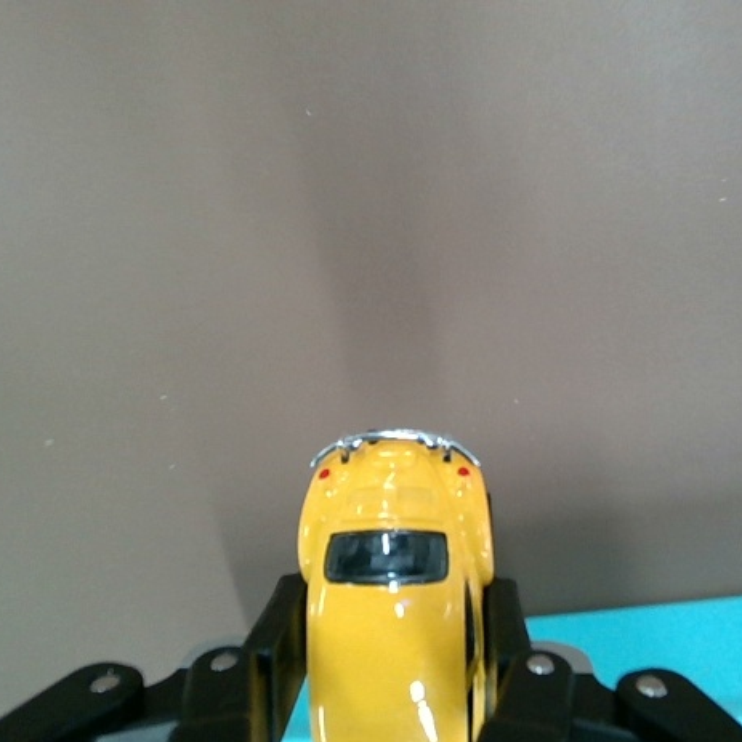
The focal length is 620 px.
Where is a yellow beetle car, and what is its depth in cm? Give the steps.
Location: (395, 548)
Edge pixels: (308, 599), (481, 599)
Span in pixels = 481 − 308 = 173 px
Real span ≈ 3.9 cm
Distance = focal length × real span ÷ span in pixels = 620 × 3.9 ÷ 173 = 14.0 cm
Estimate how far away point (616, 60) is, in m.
0.271
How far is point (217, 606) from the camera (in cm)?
37.5
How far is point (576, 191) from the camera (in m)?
0.285
